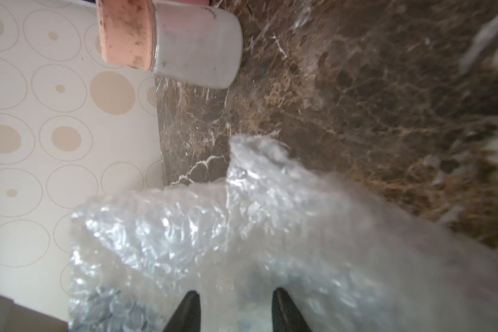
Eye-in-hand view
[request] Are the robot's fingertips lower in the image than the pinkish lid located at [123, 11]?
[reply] Yes.
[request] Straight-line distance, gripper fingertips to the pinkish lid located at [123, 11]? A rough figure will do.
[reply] The Euclidean distance from the gripper fingertips to the pinkish lid located at [123, 11] is 7 in.
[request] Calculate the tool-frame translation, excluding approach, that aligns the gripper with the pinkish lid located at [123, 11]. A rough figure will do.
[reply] The sideways and vertical offset from the gripper's axis to the pinkish lid located at [123, 11] is 3 in to the left and 5 in up.
